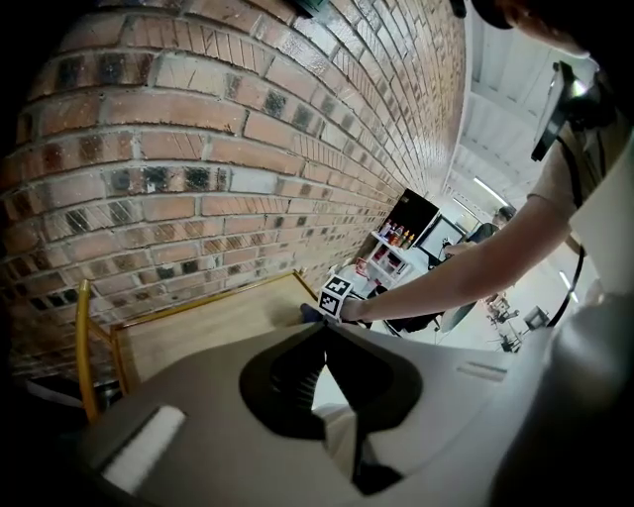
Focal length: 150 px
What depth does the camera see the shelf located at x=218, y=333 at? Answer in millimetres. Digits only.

324

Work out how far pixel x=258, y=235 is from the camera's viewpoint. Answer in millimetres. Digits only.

443

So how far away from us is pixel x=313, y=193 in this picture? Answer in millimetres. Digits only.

487

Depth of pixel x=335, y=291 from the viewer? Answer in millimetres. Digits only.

360

